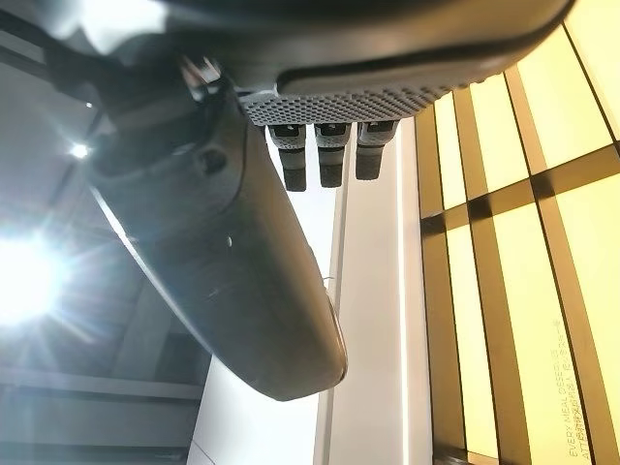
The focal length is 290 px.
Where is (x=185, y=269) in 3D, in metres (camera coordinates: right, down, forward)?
(-0.024, 0.005, 0.056)

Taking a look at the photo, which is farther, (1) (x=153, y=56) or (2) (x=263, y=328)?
(2) (x=263, y=328)

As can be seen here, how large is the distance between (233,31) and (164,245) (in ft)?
0.123

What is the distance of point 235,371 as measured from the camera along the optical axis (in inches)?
2.94

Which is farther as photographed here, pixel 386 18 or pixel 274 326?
pixel 274 326

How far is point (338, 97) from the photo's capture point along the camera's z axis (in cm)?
7.3

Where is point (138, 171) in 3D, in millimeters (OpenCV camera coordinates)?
(-28, -11, 48)

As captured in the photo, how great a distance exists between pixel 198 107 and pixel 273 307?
0.137 feet

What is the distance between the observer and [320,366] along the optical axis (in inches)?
3.29

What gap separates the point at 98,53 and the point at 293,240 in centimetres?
4.5

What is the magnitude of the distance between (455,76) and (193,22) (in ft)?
0.166

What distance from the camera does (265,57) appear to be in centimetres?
5.1

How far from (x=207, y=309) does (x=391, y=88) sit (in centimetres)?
6.4

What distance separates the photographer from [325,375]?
0.284 feet

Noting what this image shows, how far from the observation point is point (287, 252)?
2.49 inches

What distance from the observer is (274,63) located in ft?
0.172

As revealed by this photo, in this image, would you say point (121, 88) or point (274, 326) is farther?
point (274, 326)

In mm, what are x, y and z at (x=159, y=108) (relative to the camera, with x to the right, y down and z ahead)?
(-24, -21, 46)

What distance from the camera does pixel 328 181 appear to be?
0.647 feet

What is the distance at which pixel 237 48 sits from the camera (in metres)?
0.049
